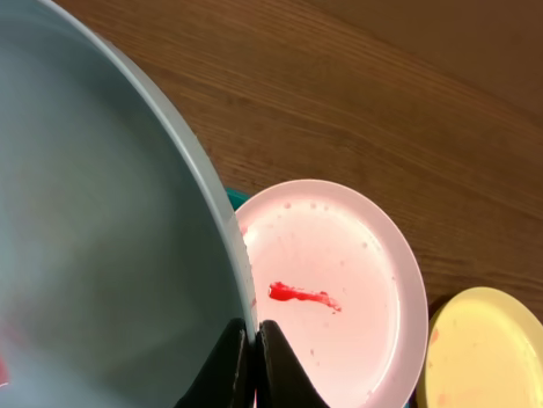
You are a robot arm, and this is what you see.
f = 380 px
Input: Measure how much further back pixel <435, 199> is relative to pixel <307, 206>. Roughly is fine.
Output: 105 mm
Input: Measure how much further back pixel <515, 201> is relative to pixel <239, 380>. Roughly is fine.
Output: 393 mm
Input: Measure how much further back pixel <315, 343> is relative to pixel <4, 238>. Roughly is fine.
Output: 139 mm
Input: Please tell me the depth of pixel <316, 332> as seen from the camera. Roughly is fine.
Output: 274 mm
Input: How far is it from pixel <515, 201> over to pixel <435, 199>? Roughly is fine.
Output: 134 mm
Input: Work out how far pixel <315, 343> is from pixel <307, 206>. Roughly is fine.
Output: 100 mm
